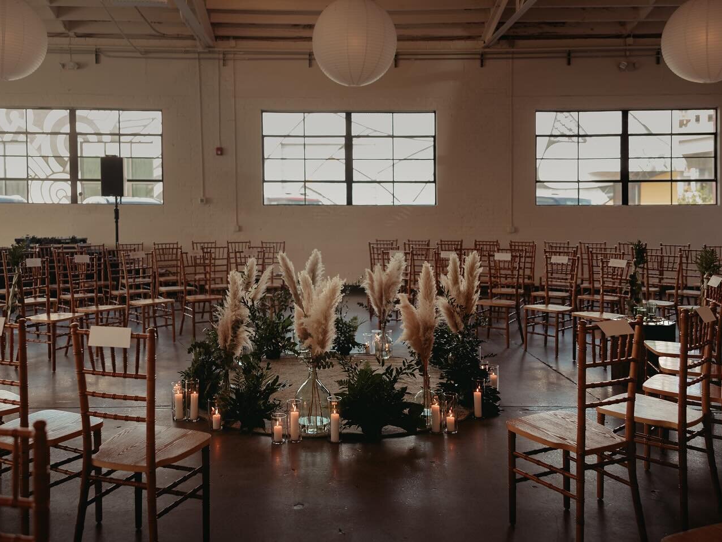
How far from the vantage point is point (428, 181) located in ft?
36.0

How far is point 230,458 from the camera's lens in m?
3.52

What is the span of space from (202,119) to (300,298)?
22.9 feet

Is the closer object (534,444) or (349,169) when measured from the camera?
(534,444)

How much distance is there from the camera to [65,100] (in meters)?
10.4

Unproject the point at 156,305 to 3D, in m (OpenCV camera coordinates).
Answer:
(-2.30, 0.39, 7.34)

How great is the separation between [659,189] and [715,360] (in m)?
8.15

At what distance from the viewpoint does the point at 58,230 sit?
34.2 ft

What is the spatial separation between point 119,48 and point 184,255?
348 centimetres

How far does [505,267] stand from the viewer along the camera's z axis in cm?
784

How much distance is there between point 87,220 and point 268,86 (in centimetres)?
364

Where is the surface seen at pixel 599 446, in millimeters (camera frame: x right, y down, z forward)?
(927, 682, 2569)

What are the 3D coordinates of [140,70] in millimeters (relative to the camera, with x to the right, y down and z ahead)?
(-3546, -3227, 10511)

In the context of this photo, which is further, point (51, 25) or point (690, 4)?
point (51, 25)

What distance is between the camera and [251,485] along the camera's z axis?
318cm

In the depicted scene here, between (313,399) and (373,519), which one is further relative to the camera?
(313,399)

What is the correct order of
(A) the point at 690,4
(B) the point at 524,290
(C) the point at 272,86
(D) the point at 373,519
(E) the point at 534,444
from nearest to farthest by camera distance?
(D) the point at 373,519, (E) the point at 534,444, (A) the point at 690,4, (B) the point at 524,290, (C) the point at 272,86

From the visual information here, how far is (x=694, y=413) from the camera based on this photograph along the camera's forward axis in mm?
3012

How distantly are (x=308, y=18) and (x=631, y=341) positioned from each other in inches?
322

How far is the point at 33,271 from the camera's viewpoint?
21.7ft

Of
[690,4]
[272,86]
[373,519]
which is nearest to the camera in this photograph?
[373,519]

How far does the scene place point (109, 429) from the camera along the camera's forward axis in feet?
12.9

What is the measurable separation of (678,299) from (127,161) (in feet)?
27.3
